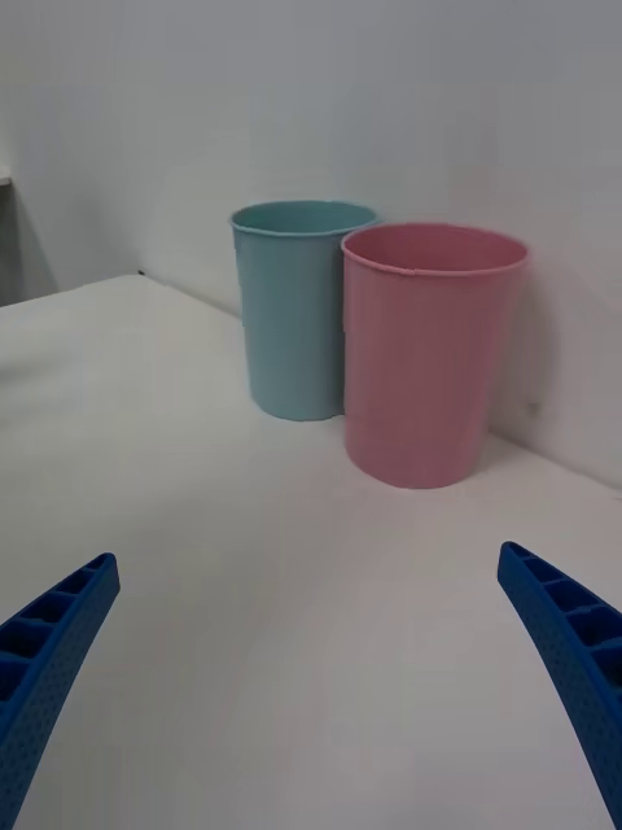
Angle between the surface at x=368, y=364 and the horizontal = 87 degrees
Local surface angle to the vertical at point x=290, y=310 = 3 degrees
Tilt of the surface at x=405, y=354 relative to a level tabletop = 86 degrees
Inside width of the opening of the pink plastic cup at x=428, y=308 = 152 mm
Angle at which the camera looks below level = 33 degrees
